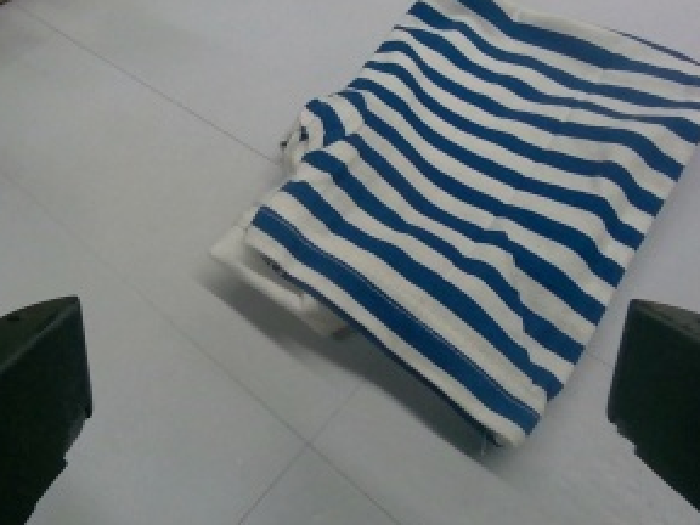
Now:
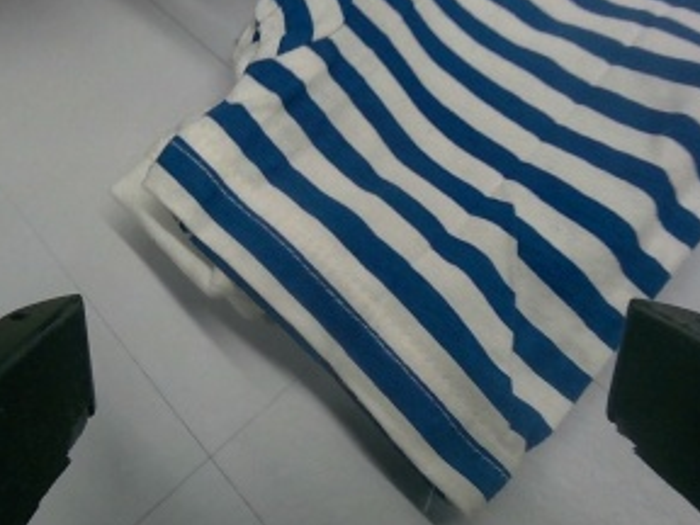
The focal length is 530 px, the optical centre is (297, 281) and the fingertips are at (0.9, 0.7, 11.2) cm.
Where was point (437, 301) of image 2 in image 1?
[466, 300]
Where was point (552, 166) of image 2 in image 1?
[527, 204]
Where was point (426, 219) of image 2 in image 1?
[446, 247]
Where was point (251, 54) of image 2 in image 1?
[302, 149]
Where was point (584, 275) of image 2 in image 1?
[565, 275]
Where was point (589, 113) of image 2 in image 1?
[546, 167]
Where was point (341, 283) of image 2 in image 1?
[395, 293]
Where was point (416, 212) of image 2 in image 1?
[439, 243]
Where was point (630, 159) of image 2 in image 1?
[581, 194]
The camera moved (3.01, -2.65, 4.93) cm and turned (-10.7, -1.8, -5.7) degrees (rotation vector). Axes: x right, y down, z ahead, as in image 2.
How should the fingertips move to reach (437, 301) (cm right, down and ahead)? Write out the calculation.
In image 1: (466, 300)
Lens distortion: small
With the camera's turn undone = (466, 300) rotated by (10.7, 1.8, 5.7) degrees = (488, 218)
Disparity in y = 218 - 301 = -83 px
Pixels from centre = 218 - 281 = -63 px
Depth = (focal length * move down - pixels from centre * move ahead) / disparity = (530 * (-2.65) - (-63) * 4.93) / (-83) = (-1404.5 - (-310.59)) / (-83) = -1093.91 / (-83) = 13.2 cm
Right of the camera = (x - centre x) * depth / focal length = (437 - 297) * 13.2 / 530 = 3.5 cm
Down from the camera = (y - centre y) * depth / focal length = (301 - 281) * 13.2 / 530 = 0.5 cm
Offset = (right, down, depth) - fingertips = (3.5, 0.5, 13.2) - (0.9, 0.7, 11.2) = (2.6, -0.2, 2.0) cm
Would closing now pinch that exact spot? no
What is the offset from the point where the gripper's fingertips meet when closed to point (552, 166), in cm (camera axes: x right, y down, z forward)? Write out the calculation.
In image 1: (527, 204)
Lens distortion: small
With the camera's turn undone = (527, 204) rotated by (10.7, 1.8, 5.7) degrees = (569, 123)
Disparity in y = 123 - 166 = -43 px
Pixels from centre = 123 - 281 = -158 px
Depth = (focal length * move down - pixels from centre * move ahead) / disparity = (530 * (-2.65) - (-158) * 4.93) / (-43) = (-1404.5 - (-778.94)) / (-43) = -625.56 / (-43) = 14.5 cm
Right of the camera = (x - centre x) * depth / focal length = (552 - 297) * 14.5 / 530 = 7.0 cm
Down from the camera = (y - centre y) * depth / focal length = (166 - 281) * 14.5 / 530 = -3.1 cm
Offset = (right, down, depth) - fingertips = (7.0, -3.1, 14.5) - (0.9, 0.7, 11.2) = (6.1, -3.8, 3.3) cm
Would closing now pinch that exact spot? no
